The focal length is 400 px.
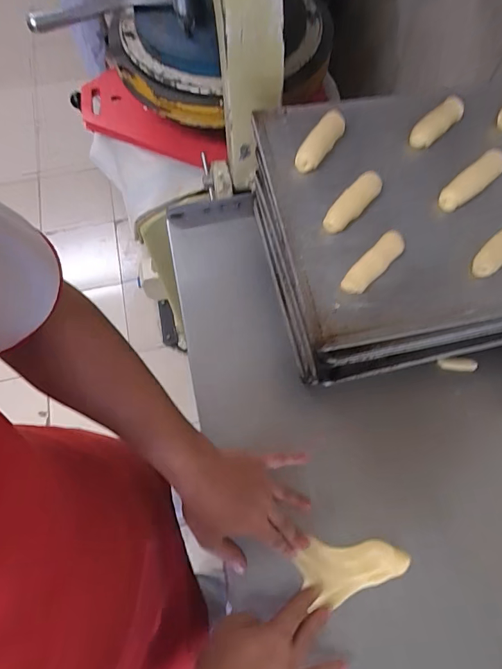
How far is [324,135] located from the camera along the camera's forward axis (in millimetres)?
497

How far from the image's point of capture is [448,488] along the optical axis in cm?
64.0

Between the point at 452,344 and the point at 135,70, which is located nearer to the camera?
the point at 452,344

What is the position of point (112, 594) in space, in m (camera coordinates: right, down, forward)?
(-0.115, 0.215, 0.330)

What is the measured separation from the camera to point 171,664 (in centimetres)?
48.8

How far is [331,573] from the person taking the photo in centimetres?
47.8

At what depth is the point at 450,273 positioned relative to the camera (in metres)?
0.451

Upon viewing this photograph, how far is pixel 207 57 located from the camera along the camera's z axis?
67.6 cm

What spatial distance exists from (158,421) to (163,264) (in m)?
0.597

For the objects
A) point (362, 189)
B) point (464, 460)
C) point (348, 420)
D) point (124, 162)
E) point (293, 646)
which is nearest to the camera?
point (293, 646)

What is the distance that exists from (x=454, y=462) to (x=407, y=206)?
421mm

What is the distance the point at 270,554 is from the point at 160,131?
72.7 cm

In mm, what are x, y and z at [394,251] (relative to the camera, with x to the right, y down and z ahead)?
(158, -92, 439)

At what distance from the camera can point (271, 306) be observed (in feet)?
2.480

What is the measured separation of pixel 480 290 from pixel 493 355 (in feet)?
0.718

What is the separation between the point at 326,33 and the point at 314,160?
379 mm

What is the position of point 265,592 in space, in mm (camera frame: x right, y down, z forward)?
(17, 307, 475)

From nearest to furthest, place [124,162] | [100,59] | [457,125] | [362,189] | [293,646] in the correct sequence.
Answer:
1. [293,646]
2. [362,189]
3. [457,125]
4. [124,162]
5. [100,59]

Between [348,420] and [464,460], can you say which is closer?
[464,460]

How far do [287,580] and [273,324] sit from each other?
435mm

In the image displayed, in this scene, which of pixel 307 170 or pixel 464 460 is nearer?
pixel 307 170

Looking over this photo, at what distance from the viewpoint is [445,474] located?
648 mm

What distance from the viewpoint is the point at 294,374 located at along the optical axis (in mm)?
830
